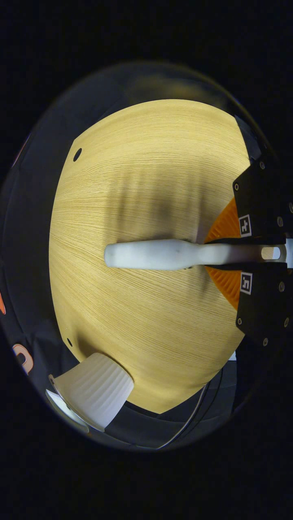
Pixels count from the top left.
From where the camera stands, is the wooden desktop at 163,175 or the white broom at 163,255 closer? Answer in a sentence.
Depth-wise, of the wooden desktop at 163,175 and the white broom at 163,255, the nearer is the white broom.
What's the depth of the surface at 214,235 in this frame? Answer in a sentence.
In camera coordinates, the surface at 214,235 has a depth of 4.4 in.
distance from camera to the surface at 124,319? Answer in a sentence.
The surface at 124,319 appears at a camera distance of 8.5 in.
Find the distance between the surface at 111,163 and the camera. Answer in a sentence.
The distance from the camera to the surface at 111,163 is 7.3 in.
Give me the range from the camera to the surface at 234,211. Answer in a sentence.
From where the picture was taken, the surface at 234,211 is about 3.1 in away.
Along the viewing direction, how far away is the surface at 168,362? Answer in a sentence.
Along the camera's viewing axis, the surface at 168,362 is 7.6 in out.
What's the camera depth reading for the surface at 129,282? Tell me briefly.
The surface at 129,282 is at a depth of 7.8 in.
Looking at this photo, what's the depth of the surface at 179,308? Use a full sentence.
The distance from the camera to the surface at 179,308 comes out to 6.8 in.
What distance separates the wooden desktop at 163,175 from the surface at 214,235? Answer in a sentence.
The real-world distance between the wooden desktop at 163,175 and the surface at 214,235 is approximately 4.6 in.
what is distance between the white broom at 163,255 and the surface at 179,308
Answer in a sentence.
The white broom at 163,255 and the surface at 179,308 sit about 3.5 in from each other.
